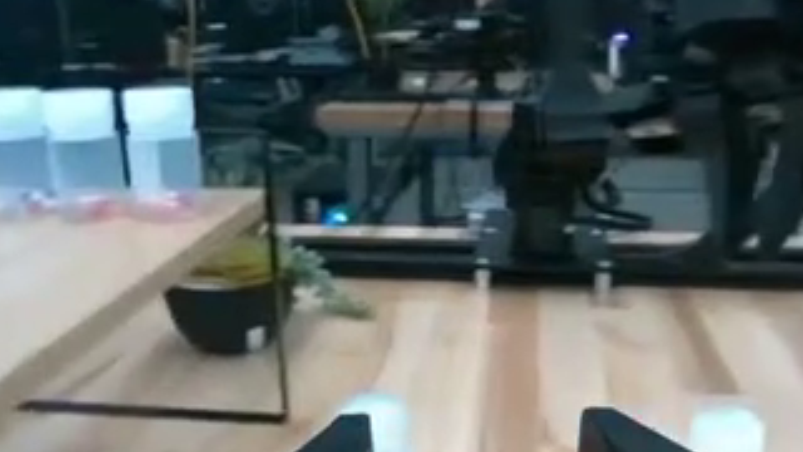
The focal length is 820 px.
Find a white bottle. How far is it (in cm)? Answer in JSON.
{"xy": [159, 106], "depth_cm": 39.5}
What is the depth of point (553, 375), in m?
0.574
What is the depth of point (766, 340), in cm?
62.7
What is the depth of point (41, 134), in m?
0.407
